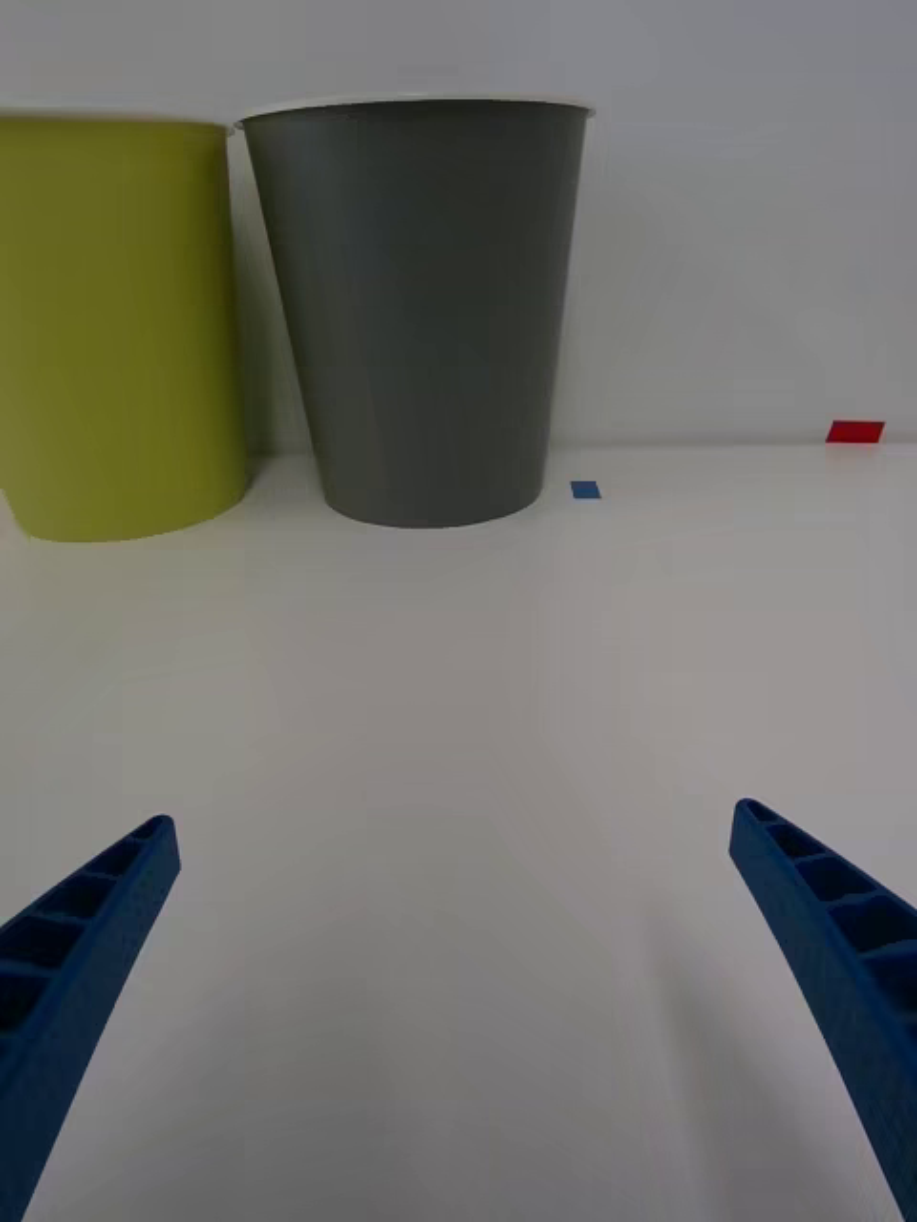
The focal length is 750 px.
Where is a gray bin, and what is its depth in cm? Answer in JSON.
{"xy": [421, 291], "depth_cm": 40.1}
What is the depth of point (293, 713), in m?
0.306
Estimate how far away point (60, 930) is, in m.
0.116
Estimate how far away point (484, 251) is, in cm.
39.6
